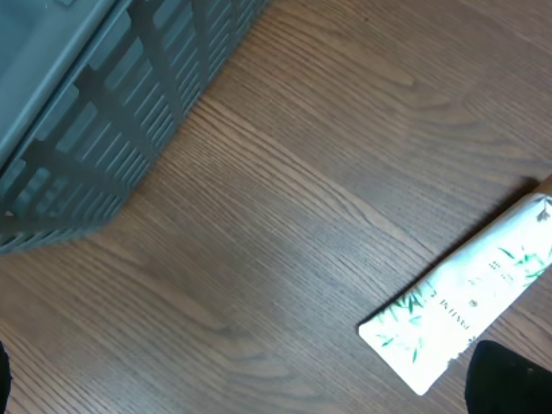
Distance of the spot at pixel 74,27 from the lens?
Close to 13.4 cm.

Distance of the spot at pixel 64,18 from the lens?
Close to 13.5 cm.

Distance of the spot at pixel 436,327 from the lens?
Close to 37.1 cm.

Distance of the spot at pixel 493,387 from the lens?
Close to 8.2 cm.

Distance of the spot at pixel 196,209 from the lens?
Close to 39.7 cm.

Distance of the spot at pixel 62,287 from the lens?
Close to 38.4 cm.

